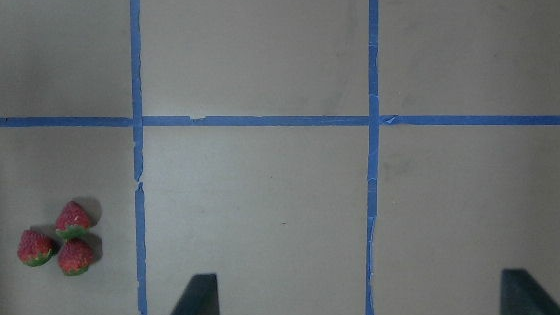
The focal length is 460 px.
For the strawberry near (36, 246), the width is 3.3 centimetres.
